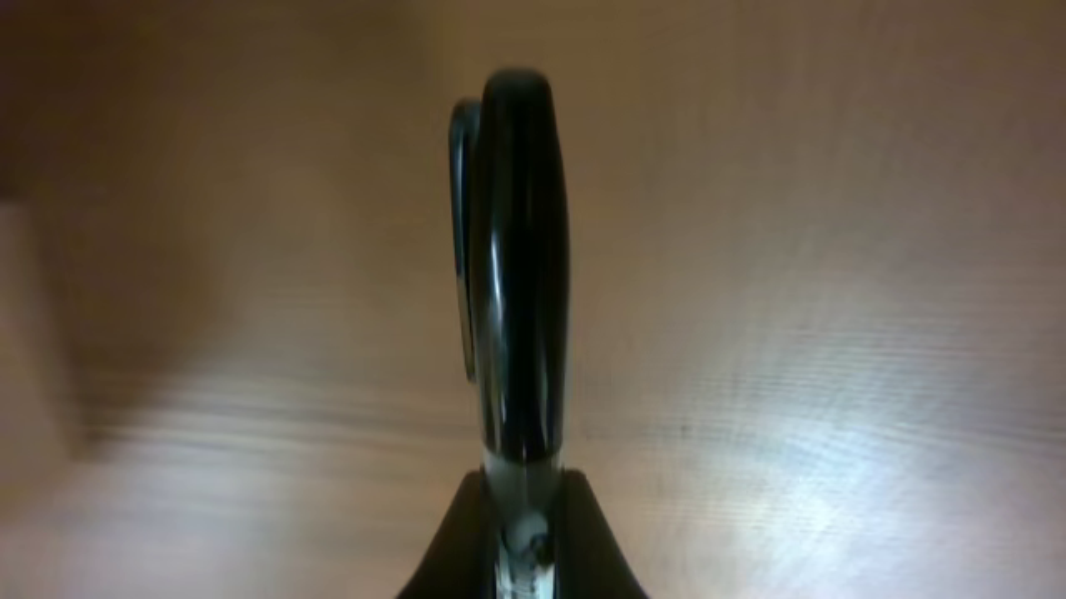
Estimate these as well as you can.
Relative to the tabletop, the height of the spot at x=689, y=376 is 0.0 in.
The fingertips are 5.1 in off the tabletop.
